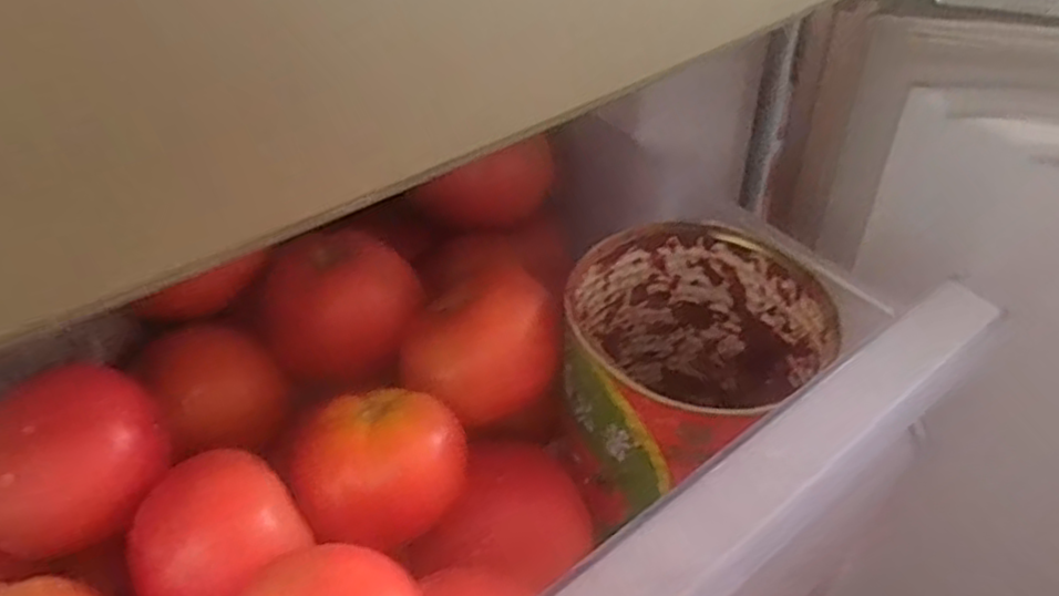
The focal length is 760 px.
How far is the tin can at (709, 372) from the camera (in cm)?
31.5
